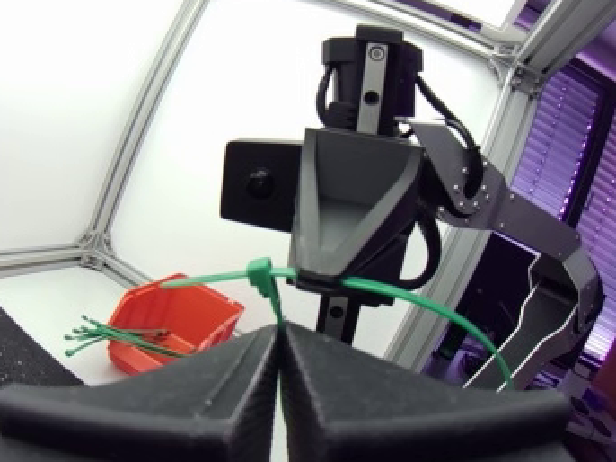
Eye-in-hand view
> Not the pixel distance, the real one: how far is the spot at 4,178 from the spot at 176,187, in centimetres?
The distance separating the spot at 4,178 and the spot at 176,187 is roughly 37.8 centimeters.
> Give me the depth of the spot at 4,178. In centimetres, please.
The distance from the camera to the spot at 4,178 is 57.1 centimeters.
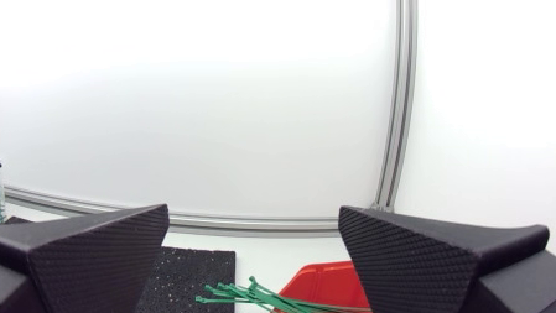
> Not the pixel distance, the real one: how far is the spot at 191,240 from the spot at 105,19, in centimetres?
The distance separating the spot at 191,240 and the spot at 105,19 is roughly 55.7 centimeters.
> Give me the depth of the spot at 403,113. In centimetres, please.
The distance from the camera to the spot at 403,113 is 61.7 centimeters.
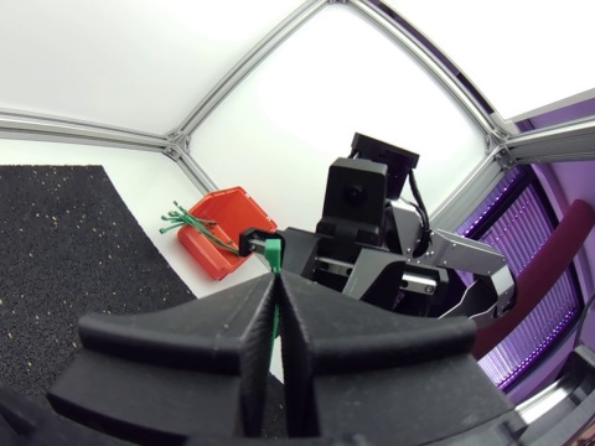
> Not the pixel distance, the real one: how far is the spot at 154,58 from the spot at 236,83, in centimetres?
The distance separating the spot at 154,58 and the spot at 236,83 is roughly 31.1 centimeters.
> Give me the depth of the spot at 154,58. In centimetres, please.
The distance from the camera to the spot at 154,58 is 48.4 centimeters.
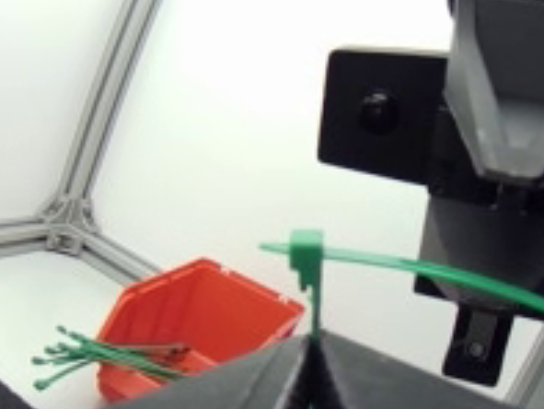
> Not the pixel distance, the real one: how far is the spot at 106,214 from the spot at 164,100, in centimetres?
The distance separating the spot at 106,214 and the spot at 164,100 is roughly 20.1 centimeters.
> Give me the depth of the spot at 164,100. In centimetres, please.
The distance from the camera to the spot at 164,100 is 90.6 centimeters.
